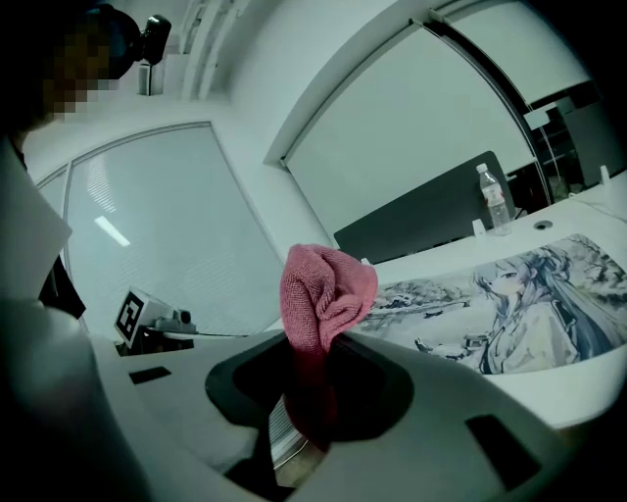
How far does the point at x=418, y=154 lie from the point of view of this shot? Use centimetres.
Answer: Close to 54.0 cm.
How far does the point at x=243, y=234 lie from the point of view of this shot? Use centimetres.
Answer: Close to 82.0 cm.
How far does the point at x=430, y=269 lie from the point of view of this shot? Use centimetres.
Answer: Close to 41.5 cm.
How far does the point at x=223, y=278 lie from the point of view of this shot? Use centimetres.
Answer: Close to 69.2 cm.
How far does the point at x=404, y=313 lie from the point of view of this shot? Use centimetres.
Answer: Close to 32.2 cm.
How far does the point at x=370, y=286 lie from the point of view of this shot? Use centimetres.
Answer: Close to 10.1 cm.
